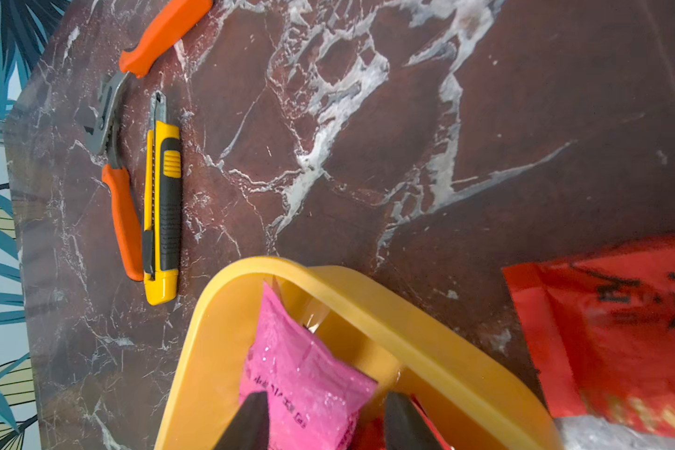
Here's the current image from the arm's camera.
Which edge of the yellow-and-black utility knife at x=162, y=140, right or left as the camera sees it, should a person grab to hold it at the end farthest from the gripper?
left

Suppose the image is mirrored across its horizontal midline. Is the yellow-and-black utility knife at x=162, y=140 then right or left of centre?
left

